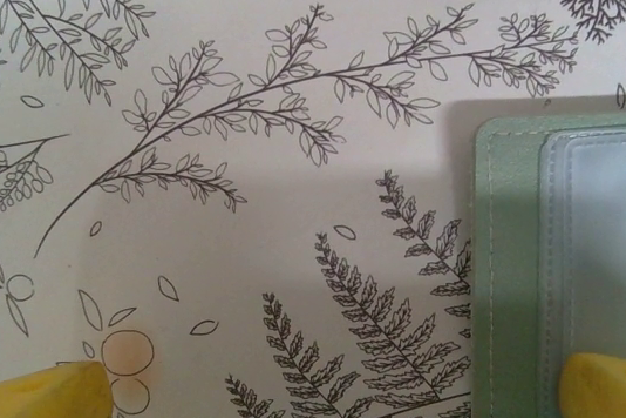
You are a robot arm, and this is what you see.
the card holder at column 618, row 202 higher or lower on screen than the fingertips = Higher
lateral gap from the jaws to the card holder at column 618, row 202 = 6.0cm to the right
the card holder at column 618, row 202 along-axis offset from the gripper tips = 1.9cm
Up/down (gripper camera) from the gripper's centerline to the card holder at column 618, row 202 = Up
